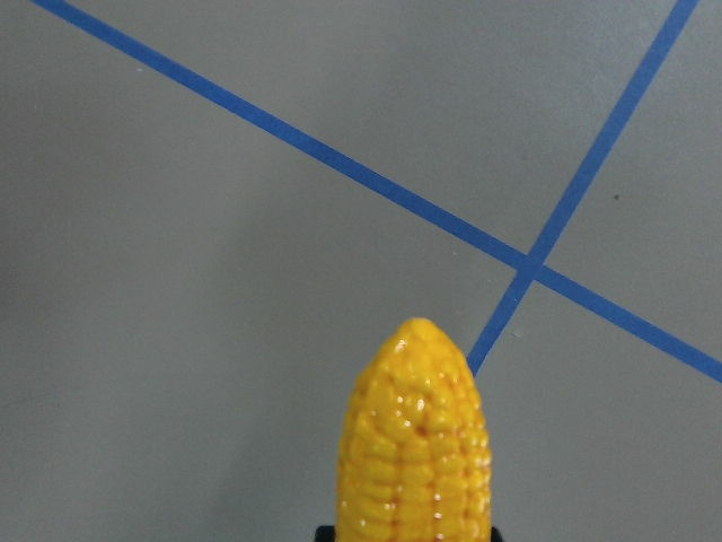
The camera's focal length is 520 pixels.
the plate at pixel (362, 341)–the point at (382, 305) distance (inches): not in this picture
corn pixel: (414, 451)
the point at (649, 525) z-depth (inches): 12
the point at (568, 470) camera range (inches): 12
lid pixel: not in frame
